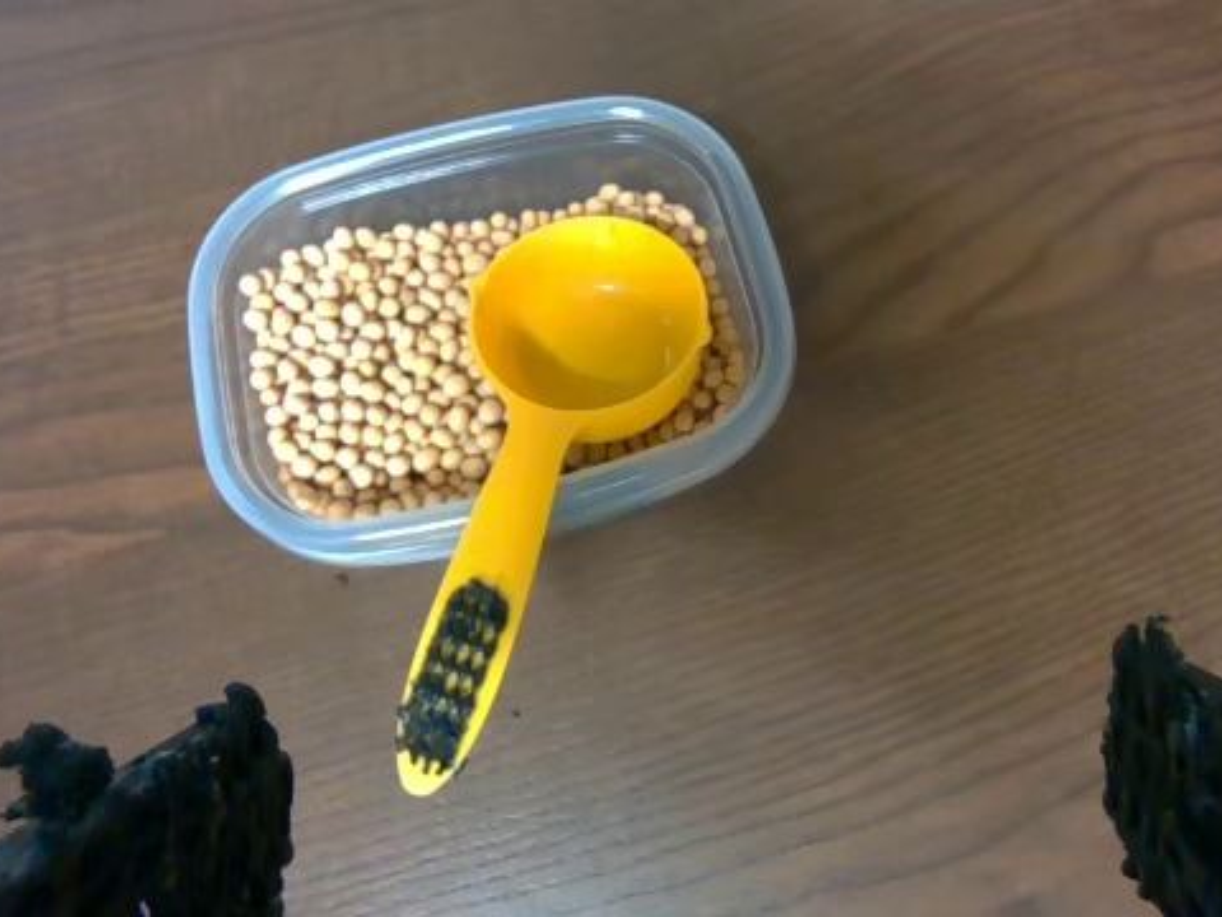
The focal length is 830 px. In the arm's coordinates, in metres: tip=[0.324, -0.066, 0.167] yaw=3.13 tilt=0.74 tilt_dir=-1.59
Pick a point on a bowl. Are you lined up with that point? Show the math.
Bowl: pixel (530, 156)
Going straight down, the gripper lands at: (665, 737)
Offset right in the image ≈ -0.041 m
Offset up in the image ≈ 0.165 m
Image right, in the arm's axes = (cos(yaw), sin(yaw)) = (cos(3.13), sin(3.13)) = (-1.000, 0.012)
Image up, in the arm's axes = (-sin(yaw), cos(yaw)) = (-0.012, -1.000)
Move = offset right * image right + offset up * image up = -0.041 * (-1.000, 0.012) + 0.165 * (-0.012, -1.000) = (0.039, -0.165) m
New position = tip + move = (0.324, -0.066) + (0.039, -0.165) = (0.363, -0.231) m
Length of the move = sqrt(0.039^2 + (-0.165)^2) = 0.170 m
Lined up (within 0.02 m)? 0.170 >= 0.02, so no
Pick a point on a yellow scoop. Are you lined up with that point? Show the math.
Yellow scoop: pixel (586, 296)
Going straight down, the gripper lands at: (665, 737)
Offset right in the image ≈ -0.024 m
Offset up in the image ≈ 0.125 m
Image right, in the arm's axes = (cos(yaw), sin(yaw)) = (cos(3.13), sin(3.13)) = (-1.000, 0.012)
Image up, in the arm's axes = (-sin(yaw), cos(yaw)) = (-0.012, -1.000)
Move = offset right * image right + offset up * image up = -0.024 * (-1.000, 0.012) + 0.125 * (-0.012, -1.000) = (0.022, -0.125) m
New position = tip + move = (0.324, -0.066) + (0.022, -0.125) = (0.346, -0.191) m
Length of the move = sqrt(0.022^2 + (-0.125)^2) = 0.127 m
Lined up (within 0.02 m)? 0.127 >= 0.02, so no
